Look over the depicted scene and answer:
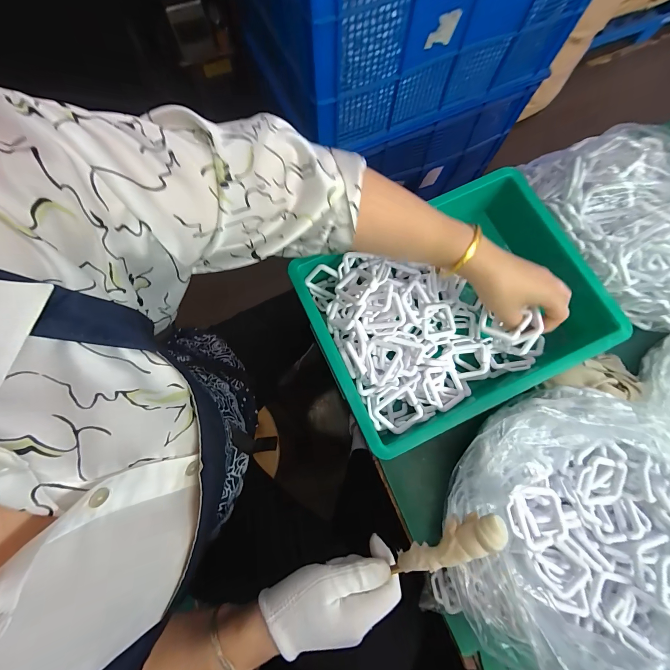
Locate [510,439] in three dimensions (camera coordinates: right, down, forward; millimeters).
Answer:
(168, 100, 296)

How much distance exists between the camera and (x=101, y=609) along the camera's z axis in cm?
18.9

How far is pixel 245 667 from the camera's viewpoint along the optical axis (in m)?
0.266

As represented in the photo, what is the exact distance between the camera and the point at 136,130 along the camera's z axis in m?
0.193

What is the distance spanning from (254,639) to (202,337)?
1.488 feet

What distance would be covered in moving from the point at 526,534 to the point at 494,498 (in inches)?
1.81

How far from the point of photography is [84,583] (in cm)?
18.4

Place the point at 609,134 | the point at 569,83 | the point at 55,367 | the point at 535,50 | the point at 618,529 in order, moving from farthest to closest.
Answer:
1. the point at 569,83
2. the point at 535,50
3. the point at 609,134
4. the point at 618,529
5. the point at 55,367

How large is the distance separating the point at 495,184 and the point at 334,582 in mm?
501

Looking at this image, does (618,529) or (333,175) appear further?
(618,529)

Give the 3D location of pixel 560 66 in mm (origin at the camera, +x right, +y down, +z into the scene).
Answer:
(991, -1177, 1353)

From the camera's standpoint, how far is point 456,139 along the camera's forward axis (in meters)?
1.053

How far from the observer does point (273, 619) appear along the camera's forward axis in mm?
261

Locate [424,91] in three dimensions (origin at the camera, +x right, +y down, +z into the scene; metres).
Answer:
(0.239, -0.650, 0.825)

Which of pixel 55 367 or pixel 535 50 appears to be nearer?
pixel 55 367

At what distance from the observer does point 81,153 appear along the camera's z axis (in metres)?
0.161

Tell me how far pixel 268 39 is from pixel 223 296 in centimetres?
102.2

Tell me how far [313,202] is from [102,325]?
7.28 inches

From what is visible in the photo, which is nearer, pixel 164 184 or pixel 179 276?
pixel 164 184

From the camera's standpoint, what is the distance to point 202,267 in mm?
296

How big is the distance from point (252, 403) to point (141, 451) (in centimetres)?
34.8

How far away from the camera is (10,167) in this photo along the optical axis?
5.39 inches

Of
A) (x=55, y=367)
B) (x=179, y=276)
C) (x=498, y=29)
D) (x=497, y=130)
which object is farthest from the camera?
(x=497, y=130)
